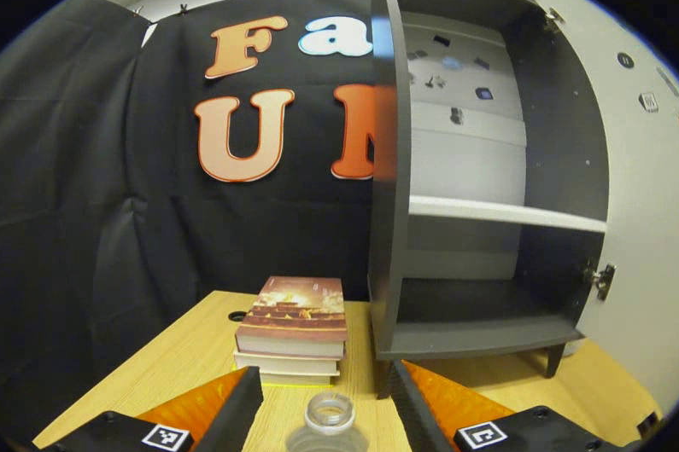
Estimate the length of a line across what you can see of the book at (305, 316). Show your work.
True size ≈ 16.6 cm
Edge pixels: (247, 313), (345, 319)
Apparent size = sqrt((345 - 247)^2 + (319 - 313)^2) = 98 px
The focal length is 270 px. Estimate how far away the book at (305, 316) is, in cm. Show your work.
Distance = focal length * true size / apparent size = 270 * 16.6 / 98 = 45.7 cm
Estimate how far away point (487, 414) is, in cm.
7.8
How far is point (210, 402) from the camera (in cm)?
9.8
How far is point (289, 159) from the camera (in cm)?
72.5
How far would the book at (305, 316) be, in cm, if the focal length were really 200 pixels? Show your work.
Distance = focal length * true size / apparent size = 200 * 16.6 / 98 = 33.9 cm
